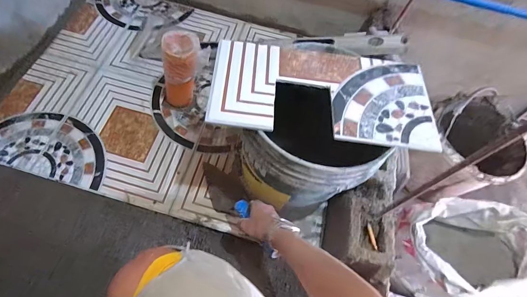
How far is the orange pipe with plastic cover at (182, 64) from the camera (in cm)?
84.2
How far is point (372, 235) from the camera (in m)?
0.619
